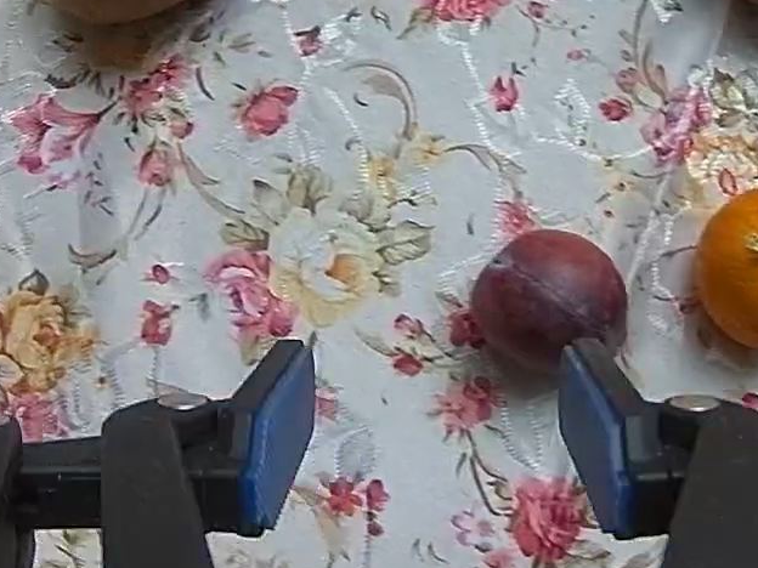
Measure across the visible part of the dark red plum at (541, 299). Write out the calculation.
Real size ~ 3.8 cm
Edge pixels: (473, 321), (620, 274)
Apparent size = sqrt((620 - 473)**2 + (321 - 274)**2) = 154 px
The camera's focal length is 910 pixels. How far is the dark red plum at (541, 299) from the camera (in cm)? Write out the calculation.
Depth = focal length * real size / apparent size = 910 * 3.8 / 154 = 22.5 cm
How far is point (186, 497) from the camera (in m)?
0.079
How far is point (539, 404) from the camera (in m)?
0.231
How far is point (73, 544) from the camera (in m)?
0.210
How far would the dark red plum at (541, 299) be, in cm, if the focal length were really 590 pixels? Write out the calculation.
Depth = focal length * real size / apparent size = 590 * 3.8 / 154 = 14.6 cm
